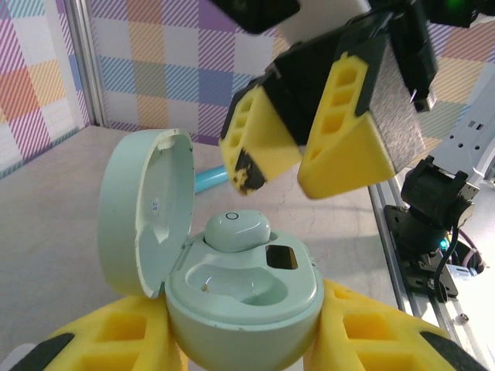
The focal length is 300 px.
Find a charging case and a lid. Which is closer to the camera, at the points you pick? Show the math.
Charging case: at (243, 308), depth: about 6.1 cm
Lid: at (165, 160), depth: about 9.2 cm
Depths: 6.1 < 9.2
Closer: charging case
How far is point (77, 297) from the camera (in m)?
0.38
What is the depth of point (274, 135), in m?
0.18
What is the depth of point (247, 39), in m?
0.69
